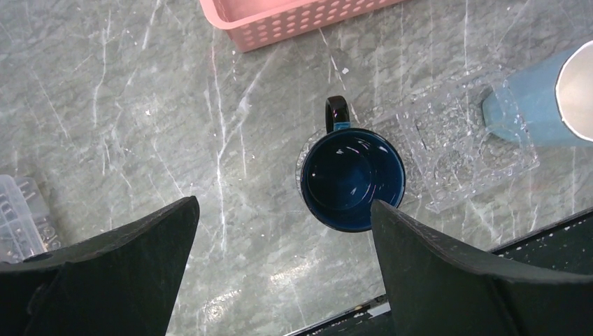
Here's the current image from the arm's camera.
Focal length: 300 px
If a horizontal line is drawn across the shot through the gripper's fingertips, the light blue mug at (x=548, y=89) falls above it.
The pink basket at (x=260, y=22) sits 19.3 cm from the gripper's fingertips.
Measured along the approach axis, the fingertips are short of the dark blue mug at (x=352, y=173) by 12.6 cm.
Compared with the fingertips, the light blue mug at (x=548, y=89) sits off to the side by 20.6 cm to the right.
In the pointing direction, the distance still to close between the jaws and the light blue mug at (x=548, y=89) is 12.0 cm.
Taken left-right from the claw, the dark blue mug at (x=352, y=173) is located 6.7 cm to the right.
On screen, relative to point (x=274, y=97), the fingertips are lower.
